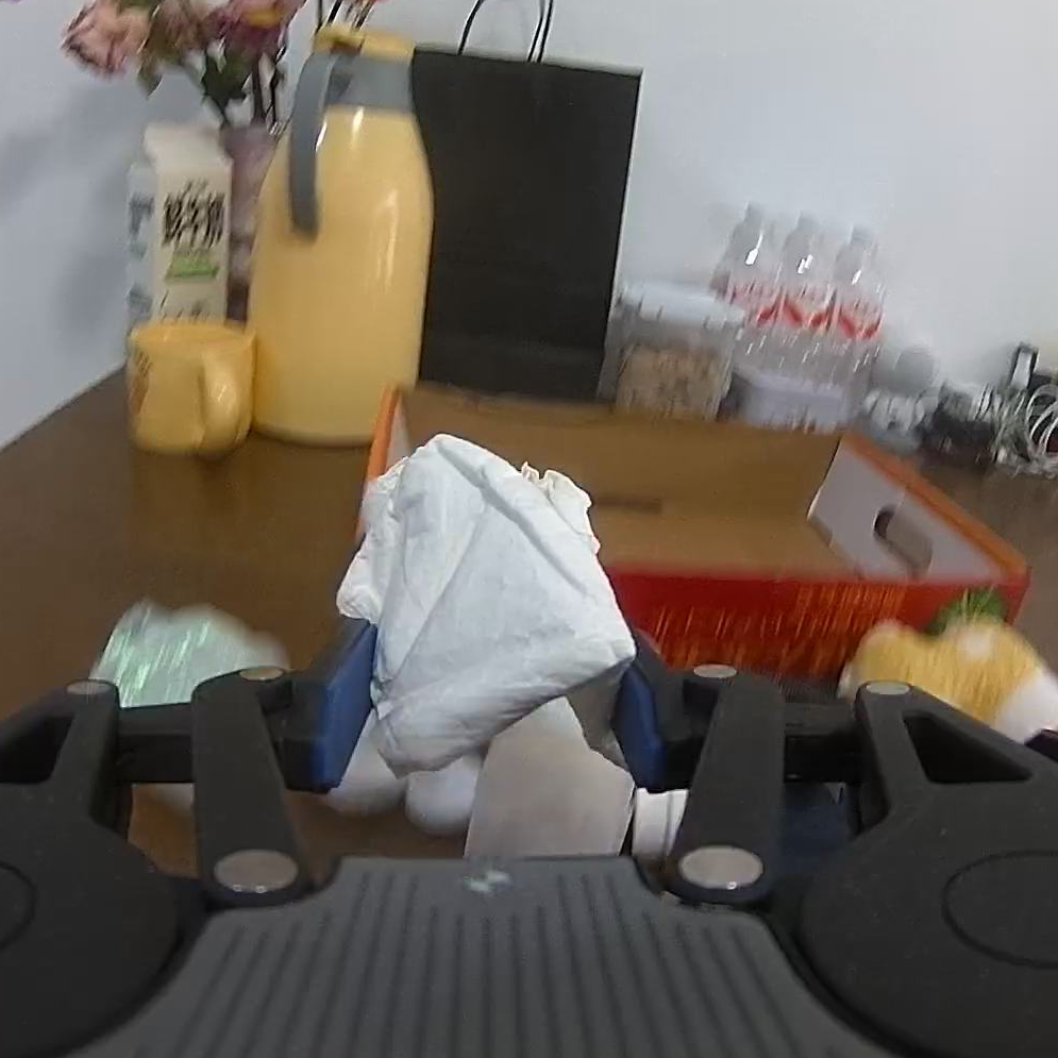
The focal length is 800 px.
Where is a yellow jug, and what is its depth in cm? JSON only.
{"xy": [346, 196], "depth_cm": 54.2}
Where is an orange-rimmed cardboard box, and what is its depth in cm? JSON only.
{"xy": [748, 547], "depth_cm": 50.5}
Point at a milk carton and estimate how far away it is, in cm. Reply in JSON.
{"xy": [180, 177], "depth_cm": 60.1}
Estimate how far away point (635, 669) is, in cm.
12.0
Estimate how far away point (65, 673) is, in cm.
29.4
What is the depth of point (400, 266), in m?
0.583
